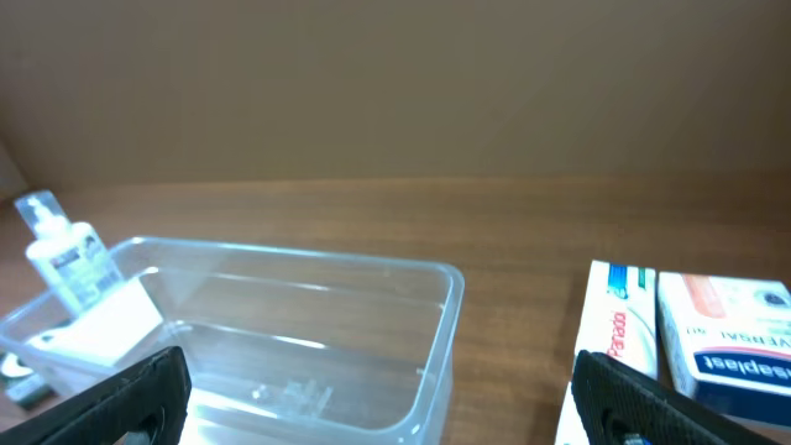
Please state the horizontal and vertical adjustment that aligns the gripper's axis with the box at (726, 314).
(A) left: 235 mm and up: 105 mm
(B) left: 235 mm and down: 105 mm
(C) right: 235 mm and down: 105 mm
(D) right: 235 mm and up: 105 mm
C
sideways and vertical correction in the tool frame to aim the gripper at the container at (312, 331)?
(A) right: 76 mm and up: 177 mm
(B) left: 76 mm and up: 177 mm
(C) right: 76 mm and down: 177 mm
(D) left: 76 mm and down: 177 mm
D
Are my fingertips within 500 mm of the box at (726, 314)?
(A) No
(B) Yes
B
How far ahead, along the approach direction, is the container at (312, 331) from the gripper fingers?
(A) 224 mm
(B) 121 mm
A
